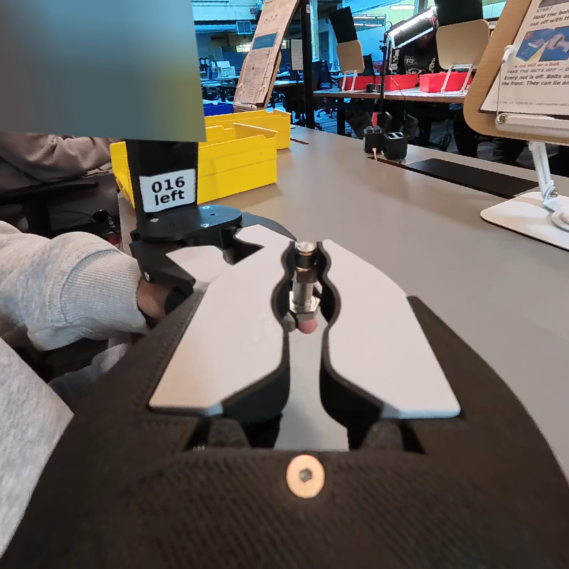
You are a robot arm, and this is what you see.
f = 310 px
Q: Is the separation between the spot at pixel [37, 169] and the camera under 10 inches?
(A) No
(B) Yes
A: A
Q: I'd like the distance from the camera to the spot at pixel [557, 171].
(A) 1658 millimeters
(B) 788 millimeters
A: A
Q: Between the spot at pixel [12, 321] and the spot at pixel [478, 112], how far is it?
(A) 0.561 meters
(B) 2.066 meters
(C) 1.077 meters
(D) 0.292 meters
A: A
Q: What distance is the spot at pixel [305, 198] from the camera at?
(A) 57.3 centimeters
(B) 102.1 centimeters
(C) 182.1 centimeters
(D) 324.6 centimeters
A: A
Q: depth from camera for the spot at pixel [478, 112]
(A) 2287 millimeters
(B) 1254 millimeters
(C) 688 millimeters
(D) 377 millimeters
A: D
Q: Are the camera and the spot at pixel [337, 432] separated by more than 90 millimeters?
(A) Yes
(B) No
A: A
